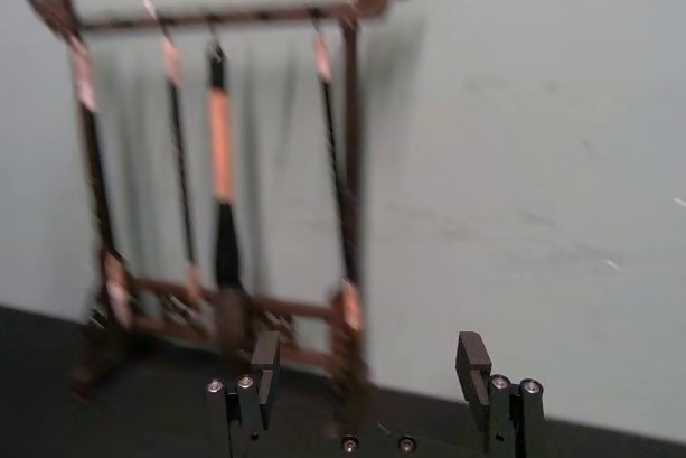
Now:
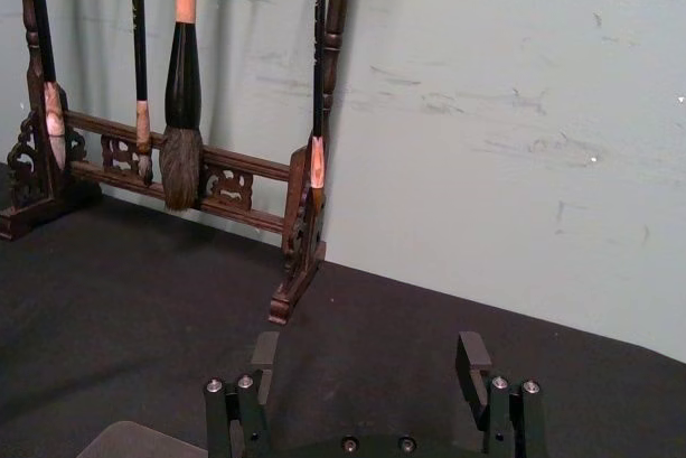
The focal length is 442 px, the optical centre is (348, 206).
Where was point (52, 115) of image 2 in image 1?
[113, 282]
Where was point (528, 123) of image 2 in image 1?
[542, 238]
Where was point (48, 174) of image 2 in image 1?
[112, 333]
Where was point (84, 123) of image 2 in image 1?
[141, 284]
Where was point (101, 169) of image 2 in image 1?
[160, 325]
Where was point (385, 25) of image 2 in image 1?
[395, 169]
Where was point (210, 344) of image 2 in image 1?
out of view
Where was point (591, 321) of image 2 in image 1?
[655, 426]
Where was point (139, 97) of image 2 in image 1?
[187, 258]
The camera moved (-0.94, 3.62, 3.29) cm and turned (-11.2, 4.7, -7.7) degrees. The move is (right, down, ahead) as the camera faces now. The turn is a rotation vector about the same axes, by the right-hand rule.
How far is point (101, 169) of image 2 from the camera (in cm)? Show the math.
Same point in image 1: (160, 325)
Lens distortion: small
Without the rotation = (160, 325) rotated by (11.2, -4.7, 7.7) degrees = (113, 210)
Shift in y = 210 - 169 = 41 px
Pixels from centre = 210 - 206 = 4 px
Depth = (focal length * move down - pixels from centre * move ahead) / shift = (442 * 3.62 - 4 * 3.29) / 41 = (1600.04 - 13.16) / 41 = 1586.88 / 41 = 38.7 cm
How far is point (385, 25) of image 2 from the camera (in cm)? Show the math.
Same point in image 1: (395, 169)
Lens distortion: small
Without the rotation = (395, 169) rotated by (11.2, -4.7, 7.7) degrees = (370, 85)
Shift in y = 85 - 25 = 60 px
Pixels from centre = 85 - 206 = -121 px
Depth = (focal length * move down - pixels from centre * move ahead) / shift = (442 * 3.62 - (-121) * 3.29) / 60 = (1600.04 - (-398.09)) / 60 = 1998.13 / 60 = 33.3 cm
